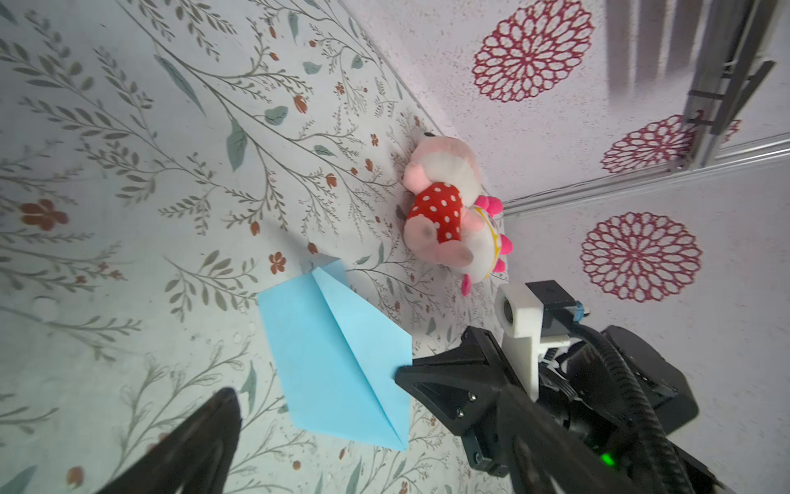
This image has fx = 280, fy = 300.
Query: How far does the TCP still need to travel forward to reach the level of the floral table cover seen at (210, 136)? Report lengths in inches.
Result: approximately 6.0 inches
Query: How far does the TCP still need to travel forward to reach the level of the blue paper seen at (341, 348)? Report lengths in inches.
Result: approximately 4.1 inches
Query: Lateral offset direction of the floral table cover seen at (210, 136) relative to the TCP: left or right?
Result: left
Query: Must the jaws be moved left so they line up with the blue paper seen at (341, 348)? (yes/no)
Result: yes
Query: Point the gripper at the floral table cover seen at (210, 136): going by the camera picture, up or down?
Result: up
